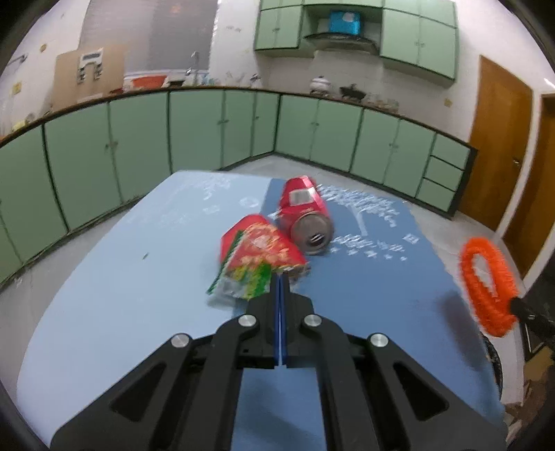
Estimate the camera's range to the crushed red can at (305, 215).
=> 0.8 ft
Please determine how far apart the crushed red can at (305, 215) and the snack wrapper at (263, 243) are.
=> 0.2 ft
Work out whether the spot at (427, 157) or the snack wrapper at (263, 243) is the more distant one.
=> The spot at (427, 157)
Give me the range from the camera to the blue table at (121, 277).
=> 0.6 ft
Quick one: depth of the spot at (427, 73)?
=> 4.2 ft
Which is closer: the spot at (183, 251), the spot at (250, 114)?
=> The spot at (183, 251)
